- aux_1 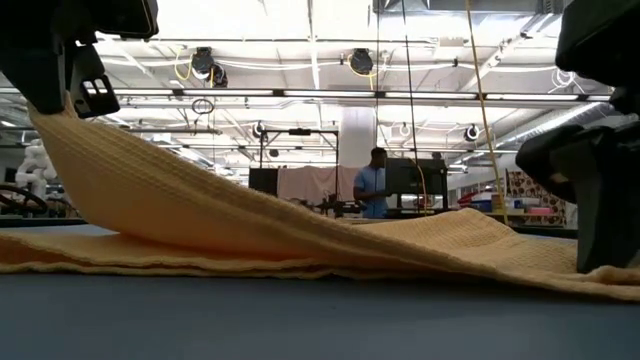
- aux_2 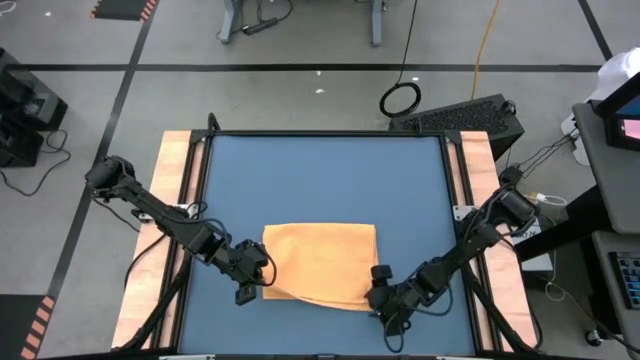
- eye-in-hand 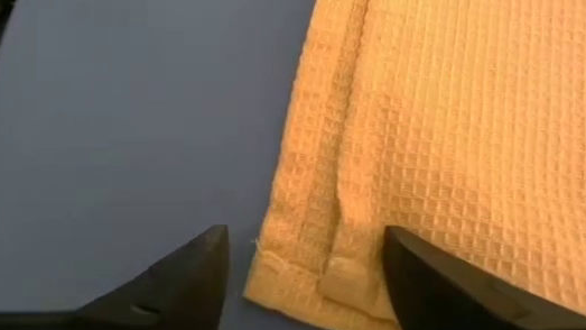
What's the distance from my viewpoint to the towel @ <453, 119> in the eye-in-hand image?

I'd say 11.6 cm.

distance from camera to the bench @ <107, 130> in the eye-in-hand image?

I'd estimate 12.4 cm.

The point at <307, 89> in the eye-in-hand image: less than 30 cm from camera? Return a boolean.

true

